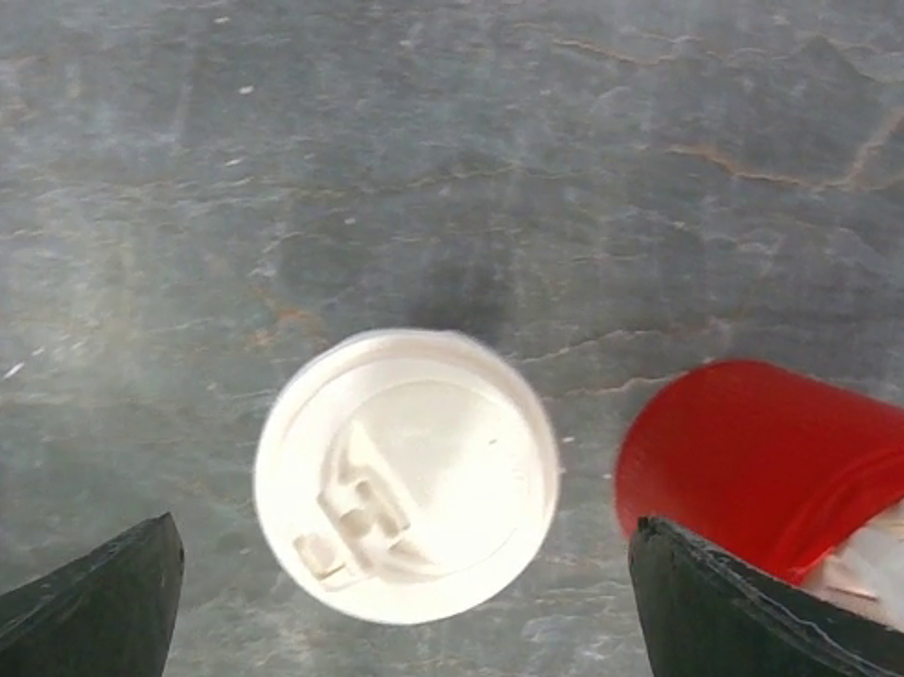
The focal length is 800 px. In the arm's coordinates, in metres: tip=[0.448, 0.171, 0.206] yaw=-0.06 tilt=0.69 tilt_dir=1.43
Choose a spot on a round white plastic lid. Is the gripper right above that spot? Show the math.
Round white plastic lid: pixel (407, 442)
Where the gripper would land: (387, 448)
Gap right in the image ~ 0.006 m
Gap up in the image ~ 0.002 m
Image right, in the arm's axes = (cos(yaw), sin(yaw)) = (cos(-0.06), sin(-0.06)) = (0.998, -0.060)
Image up, in the arm's axes = (-sin(yaw), cos(yaw)) = (0.060, 0.998)
Move = gap right * image right + gap up * image up = 0.006 * (0.998, -0.060) + 0.002 * (0.060, 0.998) = (0.006, 0.002) m
New position = tip + move = (0.448, 0.171) + (0.006, 0.002) = (0.454, 0.173) m
Length of the move = sqrt(0.006**2 + 0.002**2) = 0.006 m
Lined up (within 0.02 m)? 0.006 < 0.02, so yes
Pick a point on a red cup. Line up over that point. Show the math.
Red cup: pixel (764, 458)
Where the gripper would land: (387, 448)
Gap right in the image ~ 0.121 m
Gap up in the image ~ -0.008 m
Image right, in the arm's axes = (cos(yaw), sin(yaw)) = (cos(-0.06), sin(-0.06)) = (0.998, -0.060)
Image up, in the arm's axes = (-sin(yaw), cos(yaw)) = (0.060, 0.998)
Move = gap right * image right + gap up * image up = 0.121 * (0.998, -0.060) + (-0.008) * (0.060, 0.998) = (0.120, -0.015) m
New position = tip + move = (0.448, 0.171) + (0.120, -0.015) = (0.568, 0.156) m
Length of the move = sqrt(0.120**2 + (-0.015)**2) = 0.121 m
Lined up to begin with (within 0.02 m)? 0.121 >= 0.02, so no
